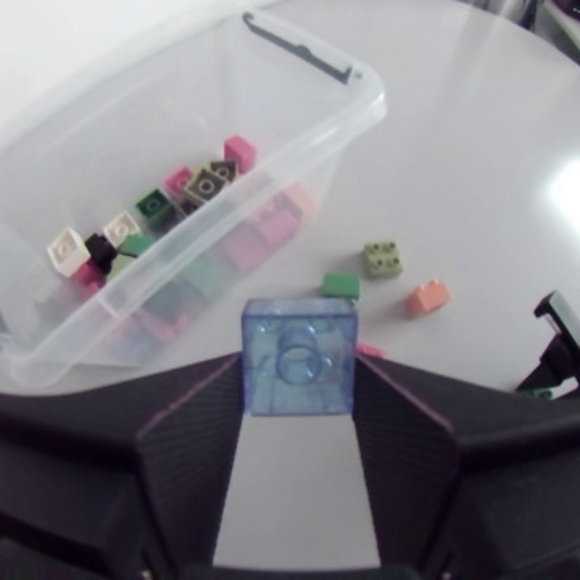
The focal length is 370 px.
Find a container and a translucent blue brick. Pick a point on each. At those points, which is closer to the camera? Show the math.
Container: at (329, 73), depth ~ 24.2 cm
Translucent blue brick: at (300, 358), depth ~ 9.2 cm
Compare the depths: 9.2 < 24.2
Answer: translucent blue brick
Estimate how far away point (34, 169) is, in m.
0.231
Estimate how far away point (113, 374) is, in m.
0.298
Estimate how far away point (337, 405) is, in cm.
9.3
